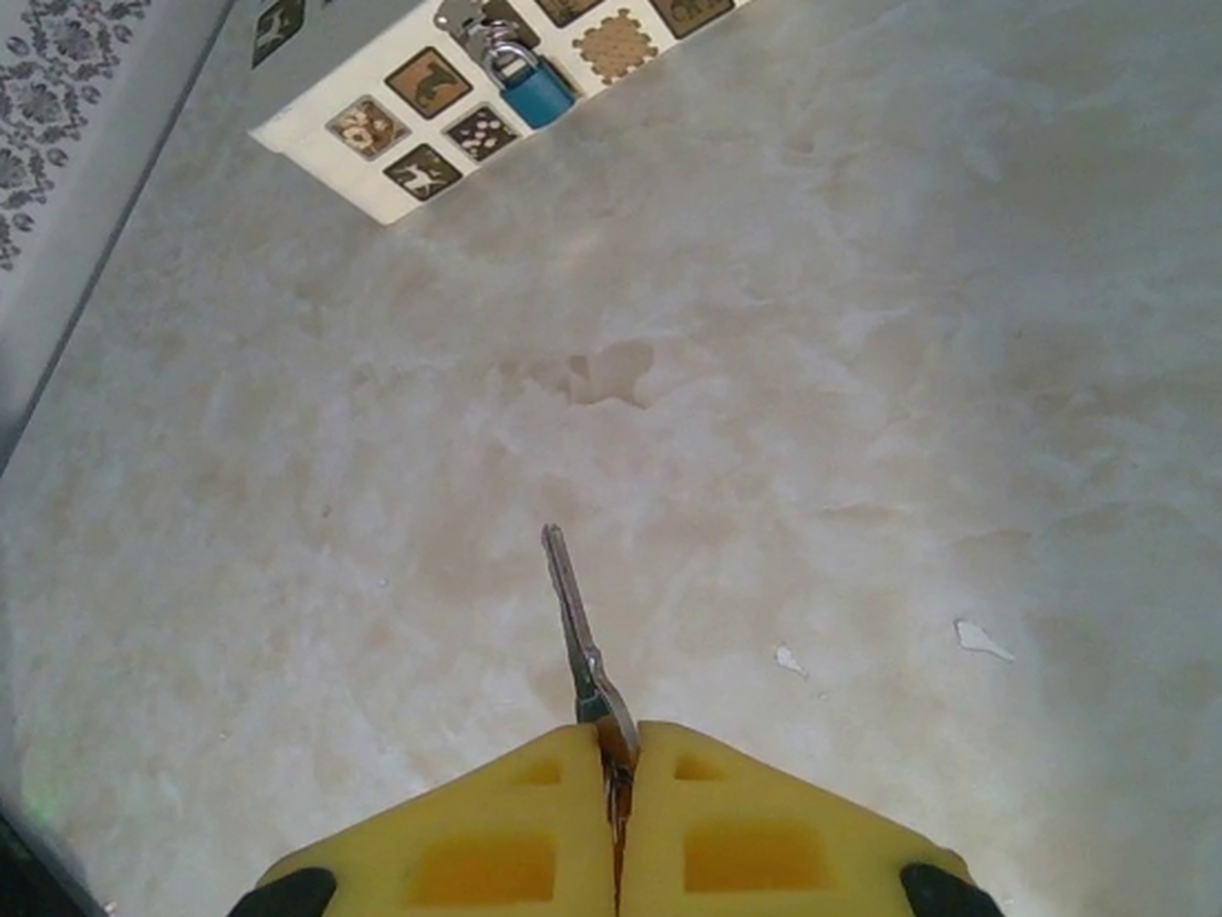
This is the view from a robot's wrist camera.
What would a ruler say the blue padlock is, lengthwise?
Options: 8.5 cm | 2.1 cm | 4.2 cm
4.2 cm
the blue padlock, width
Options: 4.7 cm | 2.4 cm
2.4 cm
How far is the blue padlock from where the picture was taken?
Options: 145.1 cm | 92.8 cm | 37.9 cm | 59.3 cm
37.9 cm
